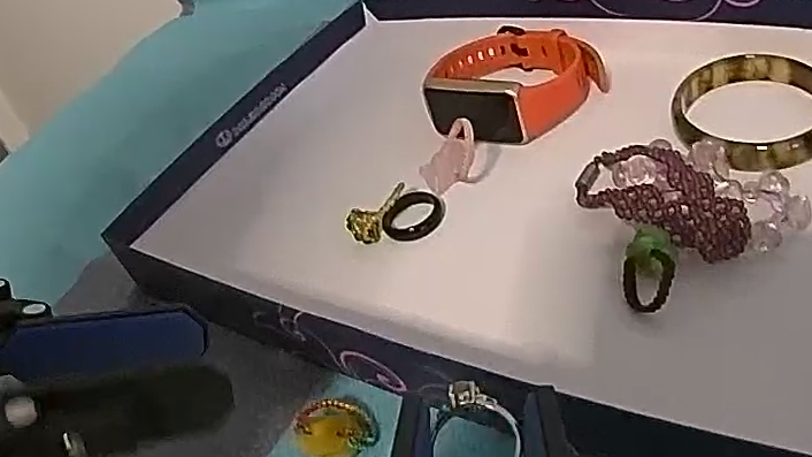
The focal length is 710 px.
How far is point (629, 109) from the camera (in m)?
0.26
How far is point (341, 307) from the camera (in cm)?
23.1
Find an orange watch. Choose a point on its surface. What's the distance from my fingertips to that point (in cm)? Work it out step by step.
Where the fingertips would meet: pixel (477, 434), depth ≈ 12.9 cm
Orange watch: pixel (510, 113), depth ≈ 25.6 cm
Forward = object depth − fingertip depth = 25.6 − 12.9 = 12.7 cm
Right of the fingertips ≈ 1.3 cm
Down from the fingertips ≈ -8.3 cm
Total distance = √(forward² + right² + down²) = √(12.7² + 1.3² + (-8.3)²) = 15.2 cm
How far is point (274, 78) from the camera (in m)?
0.32
